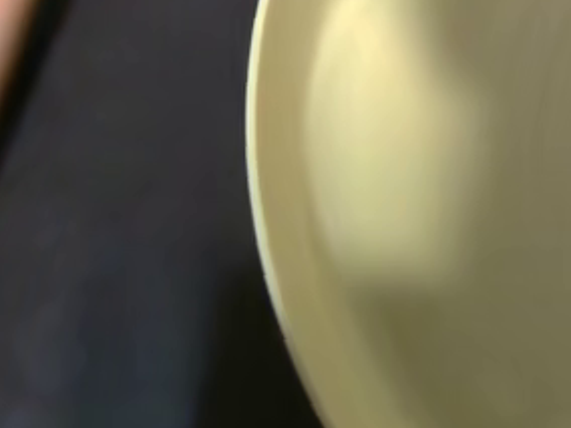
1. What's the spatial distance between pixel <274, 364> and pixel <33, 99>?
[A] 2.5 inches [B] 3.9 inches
A
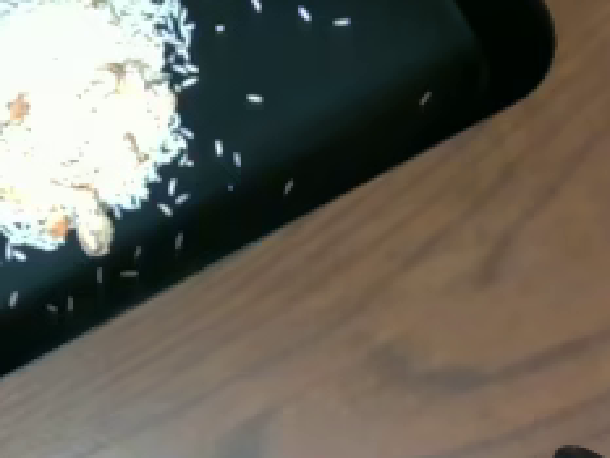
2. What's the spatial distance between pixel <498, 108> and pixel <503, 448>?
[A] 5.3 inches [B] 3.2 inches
A
